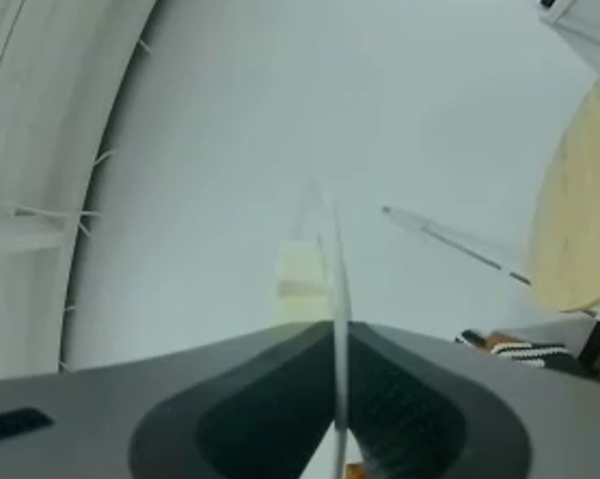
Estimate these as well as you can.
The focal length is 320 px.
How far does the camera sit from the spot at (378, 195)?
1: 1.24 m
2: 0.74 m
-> 1: 1.24 m
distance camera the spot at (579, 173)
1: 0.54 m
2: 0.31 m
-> 1: 0.54 m
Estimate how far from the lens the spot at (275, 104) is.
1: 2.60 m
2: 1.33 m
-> 2: 1.33 m
